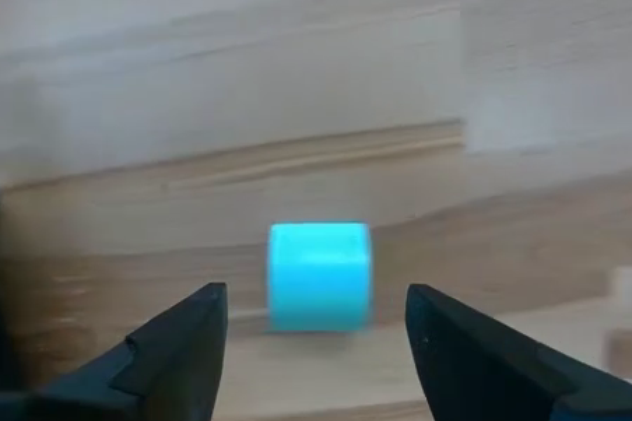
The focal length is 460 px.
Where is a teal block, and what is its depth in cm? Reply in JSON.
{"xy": [320, 274], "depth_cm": 13.0}
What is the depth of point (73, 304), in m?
0.154
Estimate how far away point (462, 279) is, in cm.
14.8
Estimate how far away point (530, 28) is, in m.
0.126
